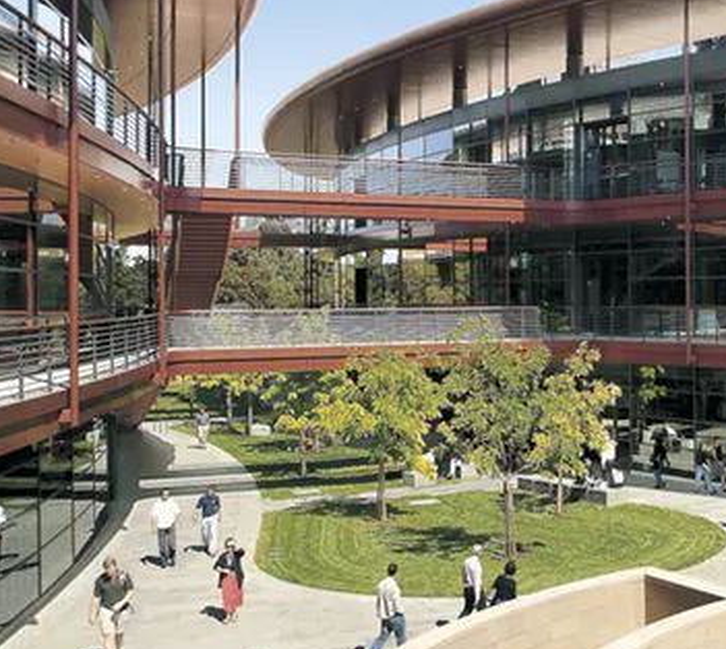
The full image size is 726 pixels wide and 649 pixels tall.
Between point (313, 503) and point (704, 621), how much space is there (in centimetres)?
1929

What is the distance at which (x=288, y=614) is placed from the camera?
21437 mm

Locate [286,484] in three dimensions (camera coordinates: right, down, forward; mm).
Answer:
(-2401, 5041, 38328)

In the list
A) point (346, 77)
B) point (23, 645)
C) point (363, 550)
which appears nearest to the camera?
point (23, 645)

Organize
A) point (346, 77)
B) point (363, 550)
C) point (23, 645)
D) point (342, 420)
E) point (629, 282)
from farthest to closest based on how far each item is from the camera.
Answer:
point (346, 77), point (629, 282), point (342, 420), point (363, 550), point (23, 645)

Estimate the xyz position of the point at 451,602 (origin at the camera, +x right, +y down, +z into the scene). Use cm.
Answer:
(165, 519, 2240)

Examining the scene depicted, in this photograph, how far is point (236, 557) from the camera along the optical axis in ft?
69.6

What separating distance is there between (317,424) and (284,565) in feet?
30.9

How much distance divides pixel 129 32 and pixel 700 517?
23568mm

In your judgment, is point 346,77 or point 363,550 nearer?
point 363,550

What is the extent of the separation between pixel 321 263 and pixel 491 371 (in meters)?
46.5

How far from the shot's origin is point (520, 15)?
38.2m

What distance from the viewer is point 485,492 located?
35733 mm

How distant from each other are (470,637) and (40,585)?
1071 cm

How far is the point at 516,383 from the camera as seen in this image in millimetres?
28484

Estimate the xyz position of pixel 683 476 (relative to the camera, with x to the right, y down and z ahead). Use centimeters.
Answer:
(1032, 487, 3837)

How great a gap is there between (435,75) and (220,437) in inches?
756

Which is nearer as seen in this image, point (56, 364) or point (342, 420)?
point (56, 364)

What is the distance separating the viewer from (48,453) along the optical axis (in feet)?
77.9

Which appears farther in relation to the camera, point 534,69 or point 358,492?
point 534,69

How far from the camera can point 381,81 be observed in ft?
159

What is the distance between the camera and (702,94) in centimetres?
3841

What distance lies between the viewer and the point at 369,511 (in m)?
32.7
